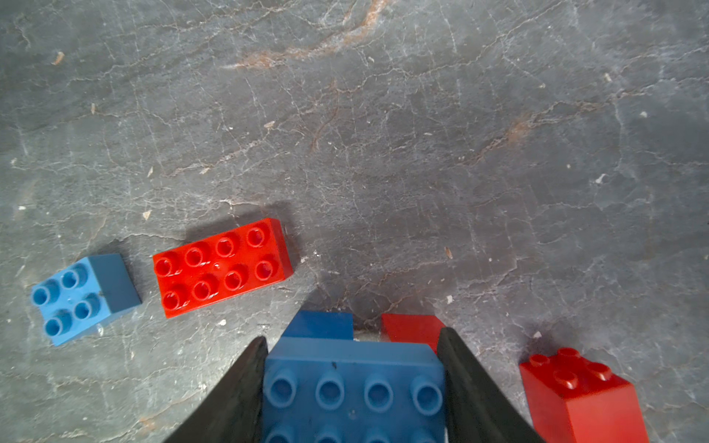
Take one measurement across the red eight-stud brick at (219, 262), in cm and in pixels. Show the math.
Physical size ≈ 3.1 cm
Edges: (211, 236), (231, 297)
Size in the image = sqrt((231 - 211)^2 + (297 - 236)^2) = 64 px
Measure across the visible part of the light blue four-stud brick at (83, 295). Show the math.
Physical size ≈ 3.1 cm
Edges: (68, 266), (98, 323)
Size in the image = sqrt((98 - 68)^2 + (323 - 266)^2) = 64 px
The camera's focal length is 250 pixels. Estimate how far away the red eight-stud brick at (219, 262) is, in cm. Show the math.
Depth = focal length * physical size / size in the image = 250 * 3.1 / 64 = 12.1 cm
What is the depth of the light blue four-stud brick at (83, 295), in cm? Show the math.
Depth = focal length * physical size / size in the image = 250 * 3.1 / 64 = 12.1 cm
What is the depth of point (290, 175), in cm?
15.0
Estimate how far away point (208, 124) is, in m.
0.15
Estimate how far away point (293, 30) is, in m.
0.16
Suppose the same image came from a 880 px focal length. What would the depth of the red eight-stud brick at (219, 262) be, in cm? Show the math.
Depth = focal length * physical size / size in the image = 880 * 3.1 / 64 = 42.6 cm
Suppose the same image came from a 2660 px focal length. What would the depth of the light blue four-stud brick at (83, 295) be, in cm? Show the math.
Depth = focal length * physical size / size in the image = 2660 * 3.1 / 64 = 128.8 cm
